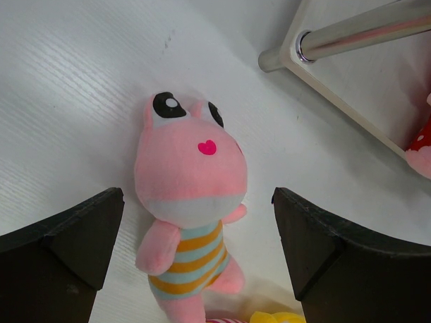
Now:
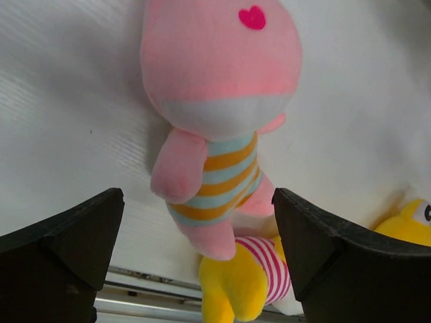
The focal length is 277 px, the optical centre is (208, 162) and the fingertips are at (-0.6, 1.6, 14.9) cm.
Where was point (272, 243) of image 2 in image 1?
out of view
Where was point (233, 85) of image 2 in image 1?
[195, 190]
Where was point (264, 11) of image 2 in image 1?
[215, 143]
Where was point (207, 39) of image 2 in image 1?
[177, 161]
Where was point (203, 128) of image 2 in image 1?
[176, 219]
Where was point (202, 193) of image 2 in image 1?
[175, 270]
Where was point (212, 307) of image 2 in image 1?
out of view
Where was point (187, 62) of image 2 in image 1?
[164, 175]
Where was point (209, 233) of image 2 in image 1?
[182, 306]
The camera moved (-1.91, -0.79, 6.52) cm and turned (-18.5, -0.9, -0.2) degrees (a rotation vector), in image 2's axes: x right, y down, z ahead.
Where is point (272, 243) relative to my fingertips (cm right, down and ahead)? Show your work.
Same point in image 1: out of view, so can't triangulate
Depth ≈ 28.8 cm
Right of the camera = (x - centre x) × depth / focal length = (272 - 208) × 28.8 / 277 = 6.7 cm
Down from the camera = (y - centre y) × depth / focal length = (243 - 162) × 28.8 / 277 = 8.4 cm
From the fingertips = (right, down, depth) - fingertips = (6.7, 8.4, 28.8) - (-0.6, 1.6, 14.9) = (7.3, 6.8, 13.9) cm
Between the fingers? no
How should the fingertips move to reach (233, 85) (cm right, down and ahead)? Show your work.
Same point in image 1: (195, 190)
Lens distortion: small
With the camera's turn undone = (195, 190) rotated by (18.5, 0.9, 0.2) degrees = (199, 99)
Parallax in x = 199 - 233 = -34 px
Pixels from centre = 199 - 208 = -9 px
Depth = (focal length × move right - pixels from centre × move ahead) / parallax = (277 × (-1.91) - (-9) × 6.52) / (-34) = (-529.07 - (-58.68)) / (-34) = -470.39 / (-34) = 13.8 cm
Right of the camera = (x - centre x) × depth / focal length = (233 - 208) × 13.8 / 277 = 1.2 cm
Down from the camera = (y - centre y) × depth / focal length = (85 - 162) × 13.8 / 277 = -3.8 cm
From the fingertips = (right, down, depth) - fingertips = (1.2, -3.8, 13.8) - (-0.6, 1.6, 14.9) = (1.8, -5.4, -1.1) cm
Between the fingers? no
